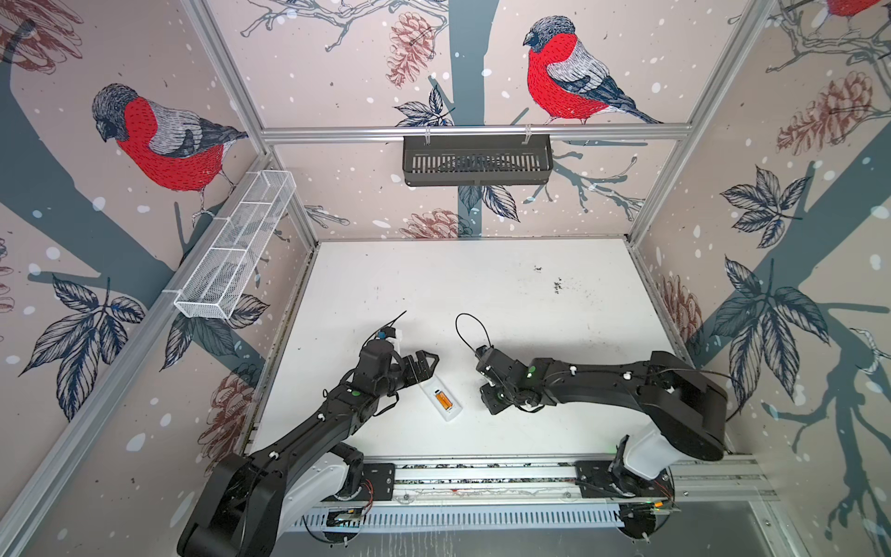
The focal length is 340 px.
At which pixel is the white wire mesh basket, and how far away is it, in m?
(213, 286), 0.724 m
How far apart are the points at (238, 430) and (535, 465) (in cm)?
75.5
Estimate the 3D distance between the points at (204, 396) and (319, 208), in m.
0.666
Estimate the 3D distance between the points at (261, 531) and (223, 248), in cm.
59.9
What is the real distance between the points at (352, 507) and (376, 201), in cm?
87.2
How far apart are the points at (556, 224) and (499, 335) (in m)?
0.501
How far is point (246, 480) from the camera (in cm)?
45.3
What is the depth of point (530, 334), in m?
0.990
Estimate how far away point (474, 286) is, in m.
1.115
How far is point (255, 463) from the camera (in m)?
0.447
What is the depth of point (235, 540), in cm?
39.9
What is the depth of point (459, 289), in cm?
110.7
